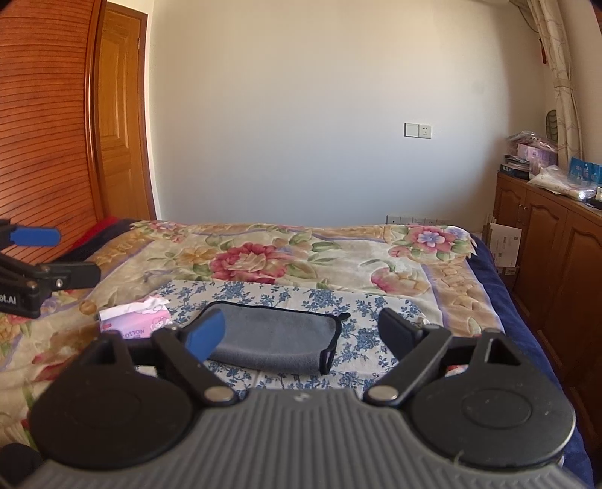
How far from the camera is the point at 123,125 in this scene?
1.516 m

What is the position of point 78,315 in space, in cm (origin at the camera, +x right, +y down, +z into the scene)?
(-59.6, 18.4, 54.5)

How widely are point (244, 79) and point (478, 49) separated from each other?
154.8 centimetres

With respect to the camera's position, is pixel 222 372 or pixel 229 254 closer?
pixel 222 372

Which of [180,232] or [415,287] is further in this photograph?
[180,232]

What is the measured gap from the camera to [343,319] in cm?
55.5

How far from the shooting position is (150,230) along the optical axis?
1048mm

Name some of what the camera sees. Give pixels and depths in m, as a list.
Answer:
- wooden door (120, 124): 1.486 m
- floral bedspread (263, 259): 0.876 m
- towel (274, 339): 0.491 m
- pink tissue pack (131, 319): 0.445 m

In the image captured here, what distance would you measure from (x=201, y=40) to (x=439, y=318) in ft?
6.864

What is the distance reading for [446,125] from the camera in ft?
4.662

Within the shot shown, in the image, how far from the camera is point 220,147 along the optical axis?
1748 millimetres

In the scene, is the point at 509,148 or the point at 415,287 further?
the point at 509,148

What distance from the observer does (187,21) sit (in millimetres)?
1397

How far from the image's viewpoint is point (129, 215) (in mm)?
1719

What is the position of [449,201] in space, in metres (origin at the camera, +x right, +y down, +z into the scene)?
(0.933, -0.291, 1.593)

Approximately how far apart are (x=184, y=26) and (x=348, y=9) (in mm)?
1163

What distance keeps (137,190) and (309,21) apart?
166.5 cm

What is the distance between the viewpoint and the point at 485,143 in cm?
139.3
